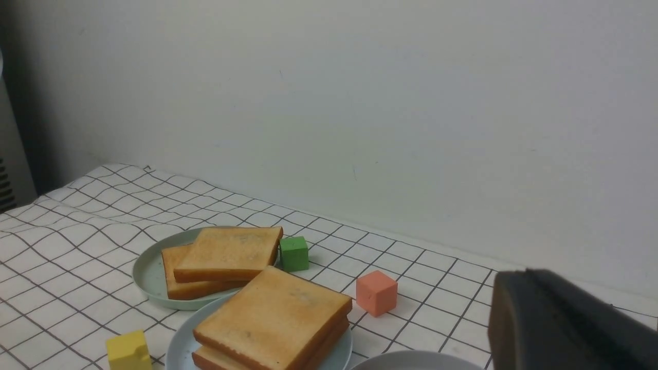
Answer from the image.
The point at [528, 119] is 205 mm above the tabletop.
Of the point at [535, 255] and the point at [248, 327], the point at [248, 327] is higher.
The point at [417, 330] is 0 mm above the tabletop.
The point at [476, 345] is 0 mm above the tabletop.
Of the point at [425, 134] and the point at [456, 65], the point at [425, 134] is lower.
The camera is 361 mm above the tabletop.
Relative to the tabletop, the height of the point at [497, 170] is 132 mm.
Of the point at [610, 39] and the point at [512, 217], the point at [512, 217] is lower.
